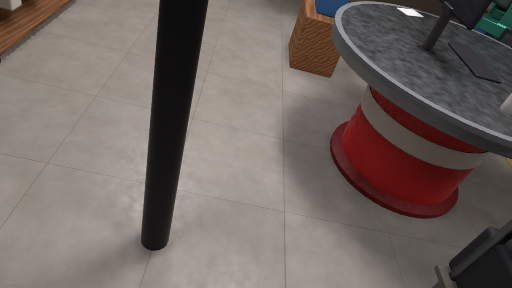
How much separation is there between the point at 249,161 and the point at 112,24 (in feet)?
6.695

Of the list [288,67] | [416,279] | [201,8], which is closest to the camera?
[201,8]

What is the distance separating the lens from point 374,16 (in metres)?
2.467

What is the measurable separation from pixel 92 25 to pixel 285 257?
2.726 meters

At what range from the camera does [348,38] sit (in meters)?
2.026

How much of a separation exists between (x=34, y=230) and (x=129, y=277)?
1.704 feet

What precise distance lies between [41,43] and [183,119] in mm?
2271

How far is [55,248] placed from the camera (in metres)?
1.679

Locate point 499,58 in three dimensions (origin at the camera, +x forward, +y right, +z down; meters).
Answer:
(2.473, 1.680, -0.590)

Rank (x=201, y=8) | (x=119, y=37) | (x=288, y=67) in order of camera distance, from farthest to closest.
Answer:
1. (x=288, y=67)
2. (x=119, y=37)
3. (x=201, y=8)

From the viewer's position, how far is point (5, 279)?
5.011ft

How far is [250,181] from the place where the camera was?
2.320m

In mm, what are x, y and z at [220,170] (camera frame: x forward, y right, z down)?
(2326, -230, 172)

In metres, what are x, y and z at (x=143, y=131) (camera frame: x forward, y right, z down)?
(2.416, -0.758, -0.084)

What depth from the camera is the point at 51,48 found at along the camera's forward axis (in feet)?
9.376

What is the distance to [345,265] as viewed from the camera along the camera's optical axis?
2.020 meters

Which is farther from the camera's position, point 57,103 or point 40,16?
point 40,16

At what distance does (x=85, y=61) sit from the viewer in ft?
9.327

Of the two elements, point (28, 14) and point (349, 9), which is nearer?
point (349, 9)

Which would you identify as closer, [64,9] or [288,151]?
[288,151]

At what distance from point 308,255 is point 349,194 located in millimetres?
639

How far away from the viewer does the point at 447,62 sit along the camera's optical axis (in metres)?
2.145

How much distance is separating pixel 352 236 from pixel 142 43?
245.2 centimetres
